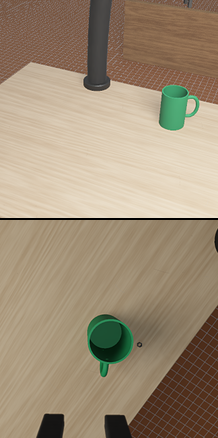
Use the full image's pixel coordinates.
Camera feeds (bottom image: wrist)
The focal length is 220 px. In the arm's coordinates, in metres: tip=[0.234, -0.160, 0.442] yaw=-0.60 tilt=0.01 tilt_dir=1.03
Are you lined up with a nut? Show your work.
Nut: at (139, 346)
Going straight down, the gripper lands at: (85, 325)
Gap right in the image ≈ 0.111 m
Gap up in the image ≈ -0.042 m
Image right, in the arm's axes = (cos(yaw), sin(yaw)) = (cos(-0.60), sin(-0.60)) = (0.825, -0.565)
Image up, in the arm's axes = (-sin(yaw), cos(yaw)) = (0.565, 0.825)
Move = gap right · image right + gap up · image up = 0.111 · (0.825, -0.565) + (-0.042) · (0.565, 0.825) = (0.068, -0.097) m
Target = tip + move = (0.234, -0.160) + (0.068, -0.097) = (0.302, -0.257) m
Distance to move = √(0.068² + (-0.097)²) = 0.118 m
Lined up (within 0.02 m)? 0.118 ≥ 0.02, so no
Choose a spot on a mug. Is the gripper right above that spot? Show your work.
Mug: at (109, 341)
Going straight down, the gripper lands at: (85, 325)
Gap right in the image ≈ 0.049 m
Gap up in the image ≈ -0.032 m
Image right, in the arm's axes = (cos(yaw), sin(yaw)) = (cos(-0.60), sin(-0.60)) = (0.825, -0.565)
Image up, in the arm's axes = (-sin(yaw), cos(yaw)) = (0.565, 0.825)
Move = gap right · image right + gap up · image up = 0.049 · (0.825, -0.565) + (-0.032) · (0.565, 0.825) = (0.022, -0.054) m
Target = tip + move = (0.234, -0.160) + (0.022, -0.054) = (0.256, -0.214) m
Distance to move = √(0.022² + (-0.054)²) = 0.058 m
Lined up (within 0.02 m)? 0.058 ≥ 0.02, so no
